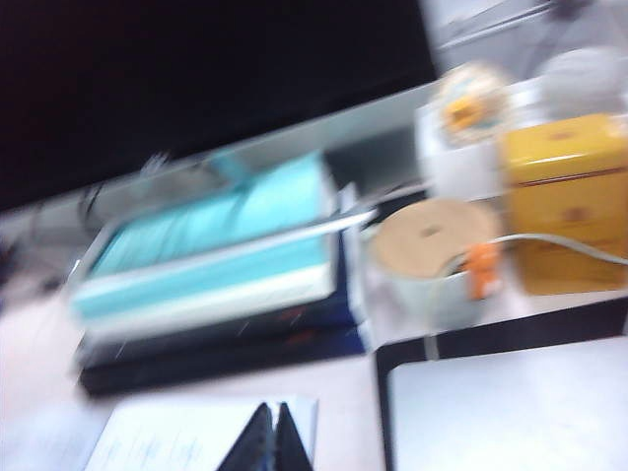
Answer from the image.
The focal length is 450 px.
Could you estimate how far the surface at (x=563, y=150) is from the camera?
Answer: 31.7cm
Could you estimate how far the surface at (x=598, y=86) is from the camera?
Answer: 34.8cm
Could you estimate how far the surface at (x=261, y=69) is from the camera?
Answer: 36.9cm
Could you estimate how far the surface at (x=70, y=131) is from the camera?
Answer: 39.8cm
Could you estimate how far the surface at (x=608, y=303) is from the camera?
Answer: 35.5cm
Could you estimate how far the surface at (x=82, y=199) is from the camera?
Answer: 61.1cm
